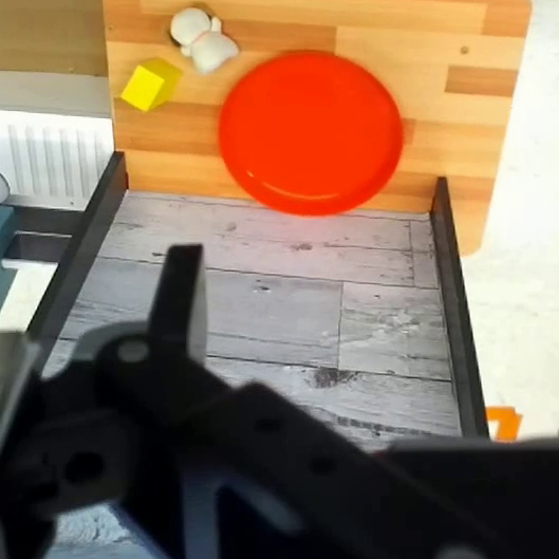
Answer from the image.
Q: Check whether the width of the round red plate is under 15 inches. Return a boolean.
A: true
